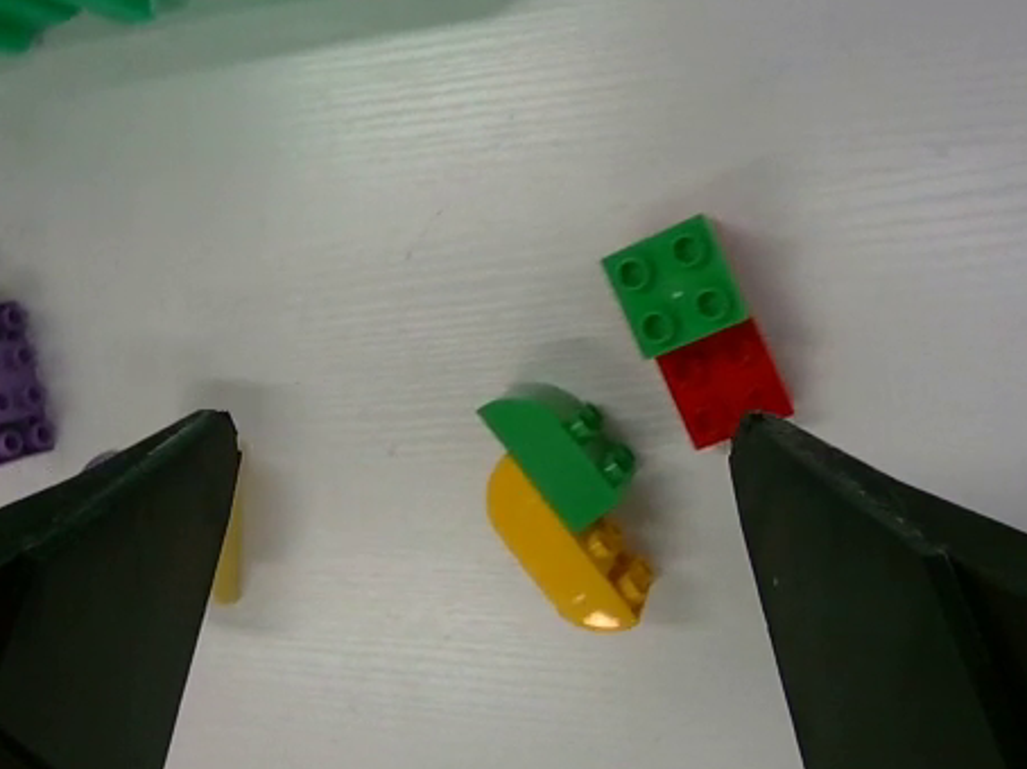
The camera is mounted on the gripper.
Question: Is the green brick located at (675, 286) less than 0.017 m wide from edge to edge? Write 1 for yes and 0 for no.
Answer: 0

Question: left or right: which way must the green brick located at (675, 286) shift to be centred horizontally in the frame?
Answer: Left.

